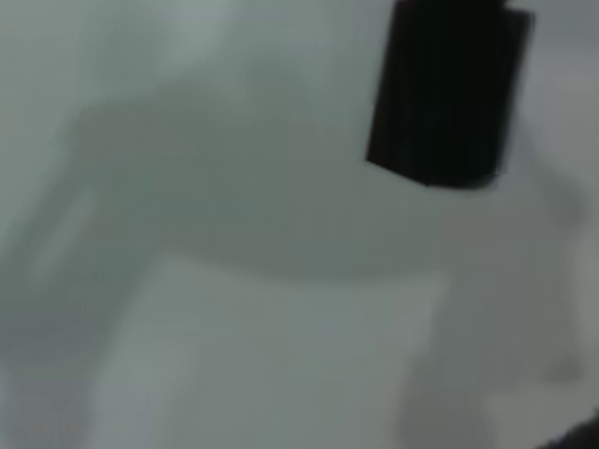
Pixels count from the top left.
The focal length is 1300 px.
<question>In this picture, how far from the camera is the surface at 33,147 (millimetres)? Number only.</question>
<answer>254</answer>
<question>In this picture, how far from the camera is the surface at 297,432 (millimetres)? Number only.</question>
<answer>238</answer>
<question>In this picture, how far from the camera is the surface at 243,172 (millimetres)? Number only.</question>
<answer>258</answer>
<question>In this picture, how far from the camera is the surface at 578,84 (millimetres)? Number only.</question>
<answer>271</answer>
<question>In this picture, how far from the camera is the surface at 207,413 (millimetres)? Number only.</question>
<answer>237</answer>
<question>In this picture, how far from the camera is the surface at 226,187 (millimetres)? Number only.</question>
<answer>256</answer>
